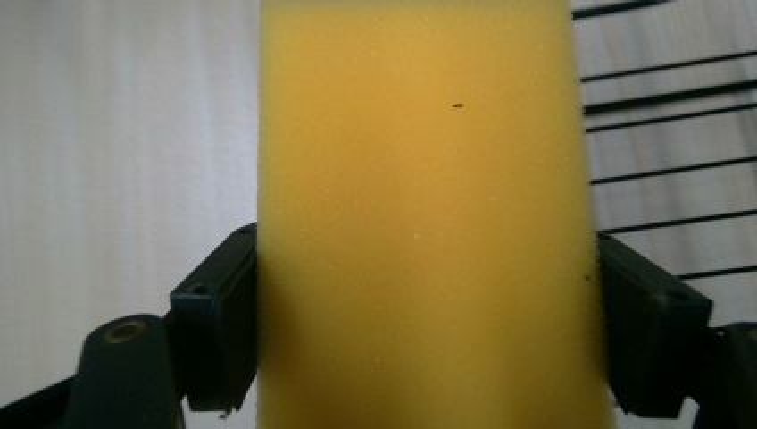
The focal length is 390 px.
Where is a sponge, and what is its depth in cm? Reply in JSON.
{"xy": [420, 199], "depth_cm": 6.6}
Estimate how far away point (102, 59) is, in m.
0.191
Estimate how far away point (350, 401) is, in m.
0.064
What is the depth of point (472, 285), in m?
0.064
